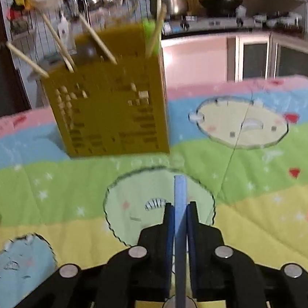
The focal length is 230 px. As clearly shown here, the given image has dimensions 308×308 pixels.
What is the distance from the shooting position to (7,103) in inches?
55.76

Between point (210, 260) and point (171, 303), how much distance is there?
107 millimetres

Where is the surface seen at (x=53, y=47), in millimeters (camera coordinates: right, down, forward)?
(-726, -731, 1346)

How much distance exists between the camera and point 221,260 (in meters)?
0.072

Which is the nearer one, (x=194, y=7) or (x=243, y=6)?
(x=194, y=7)

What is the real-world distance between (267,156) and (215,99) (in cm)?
17.1

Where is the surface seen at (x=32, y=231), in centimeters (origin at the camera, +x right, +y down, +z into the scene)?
(-14.2, 8.8, 22.1)

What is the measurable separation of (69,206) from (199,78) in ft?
4.222

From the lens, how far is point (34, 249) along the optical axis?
20.1 centimetres

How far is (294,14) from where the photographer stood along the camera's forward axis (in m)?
1.369

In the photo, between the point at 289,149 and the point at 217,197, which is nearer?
the point at 217,197

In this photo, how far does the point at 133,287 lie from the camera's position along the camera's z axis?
0.215 ft

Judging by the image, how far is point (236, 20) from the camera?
48.00 inches

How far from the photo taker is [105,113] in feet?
0.911

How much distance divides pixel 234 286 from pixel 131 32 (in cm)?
31.3

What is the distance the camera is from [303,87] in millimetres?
390

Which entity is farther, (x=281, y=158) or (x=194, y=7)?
(x=194, y=7)
